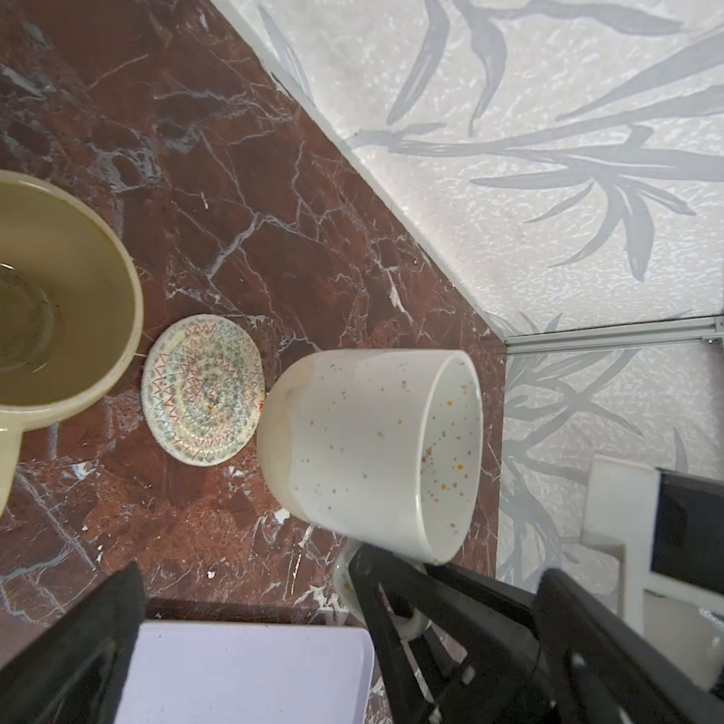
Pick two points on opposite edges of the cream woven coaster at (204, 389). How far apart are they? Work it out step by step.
Real size ≈ 10.6 cm
Edge pixels: (184, 462), (220, 316)
Apparent size = √((220 − 184)² + (462 − 316)²) = 150 px
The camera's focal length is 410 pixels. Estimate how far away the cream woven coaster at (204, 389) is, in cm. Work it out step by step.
Distance = focal length × real size ÷ apparent size = 410 × 10.6 ÷ 150 = 29.0 cm
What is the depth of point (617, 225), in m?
0.562
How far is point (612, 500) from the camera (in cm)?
14.0
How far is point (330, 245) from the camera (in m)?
0.441
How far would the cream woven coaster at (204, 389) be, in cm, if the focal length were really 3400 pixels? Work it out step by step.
Distance = focal length × real size ÷ apparent size = 3400 × 10.6 ÷ 150 = 240.3 cm
